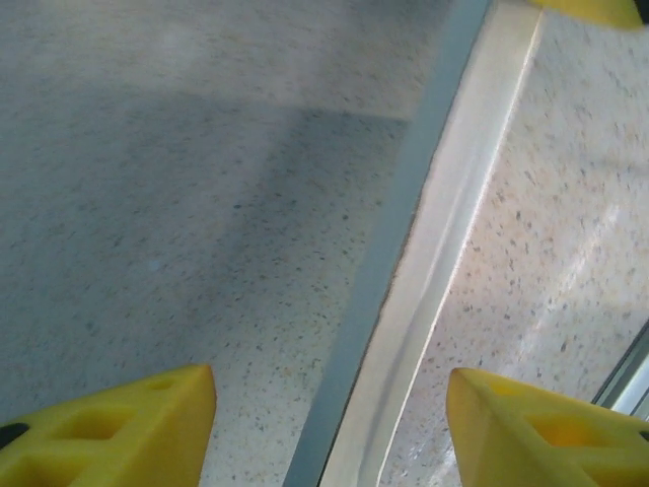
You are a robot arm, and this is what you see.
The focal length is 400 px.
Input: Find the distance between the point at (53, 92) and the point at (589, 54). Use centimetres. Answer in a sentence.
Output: The point at (589, 54) lies at a distance from the point at (53, 92) of about 37.9cm.
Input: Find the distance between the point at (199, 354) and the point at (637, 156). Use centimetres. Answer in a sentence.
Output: The point at (637, 156) lies at a distance from the point at (199, 354) of about 31.1cm.
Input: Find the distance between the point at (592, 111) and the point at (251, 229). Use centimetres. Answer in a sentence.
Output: The point at (251, 229) lies at a distance from the point at (592, 111) of about 23.5cm.
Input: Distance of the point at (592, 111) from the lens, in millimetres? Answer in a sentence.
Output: The estimated depth of the point at (592, 111) from the camera is 250mm.
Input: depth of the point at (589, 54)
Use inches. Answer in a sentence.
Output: Along the camera's viewing axis, the point at (589, 54) is 10.0in out.
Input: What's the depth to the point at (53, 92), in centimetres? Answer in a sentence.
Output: The depth of the point at (53, 92) is 29.5cm.
